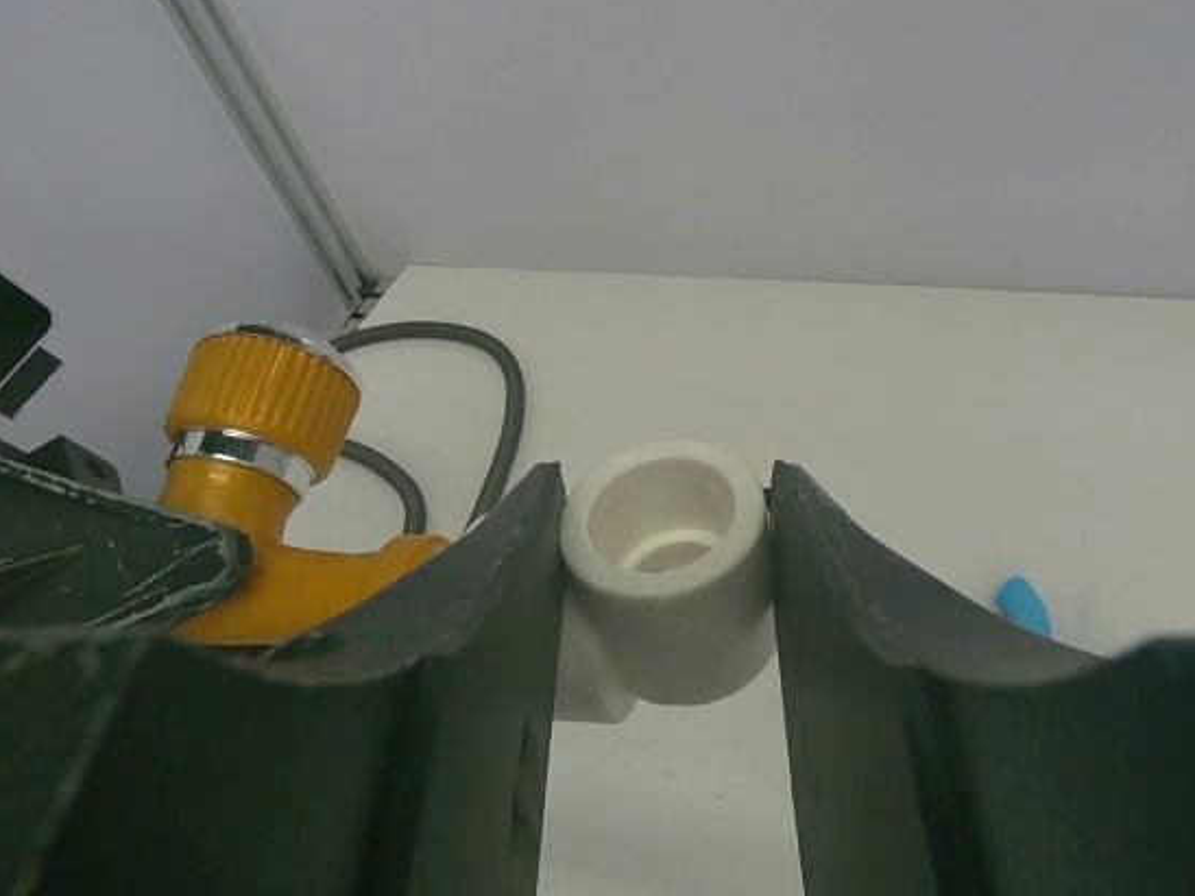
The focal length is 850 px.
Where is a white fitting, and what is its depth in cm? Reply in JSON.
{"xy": [668, 607], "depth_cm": 12.1}
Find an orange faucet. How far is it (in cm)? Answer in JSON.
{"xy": [267, 400], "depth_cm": 17.9}
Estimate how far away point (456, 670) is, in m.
0.069
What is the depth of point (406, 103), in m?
0.657
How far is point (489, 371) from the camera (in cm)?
68.0
